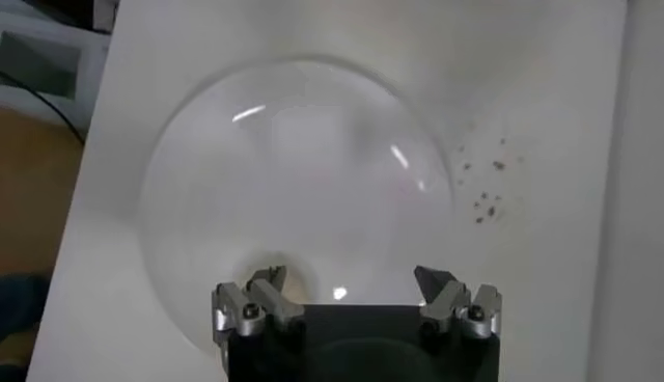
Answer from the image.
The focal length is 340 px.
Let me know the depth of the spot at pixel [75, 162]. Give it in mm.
Roughly 1025 mm from the viewpoint.
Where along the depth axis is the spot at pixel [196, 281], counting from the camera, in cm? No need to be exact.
It's 35 cm away.
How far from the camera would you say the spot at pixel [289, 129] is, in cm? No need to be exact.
The depth is 36 cm.
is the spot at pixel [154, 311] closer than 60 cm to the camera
Yes
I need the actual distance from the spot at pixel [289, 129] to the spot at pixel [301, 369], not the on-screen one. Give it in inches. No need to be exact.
About 11 in, straight-line.
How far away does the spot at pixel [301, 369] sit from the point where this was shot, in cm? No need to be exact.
13 cm from the camera.
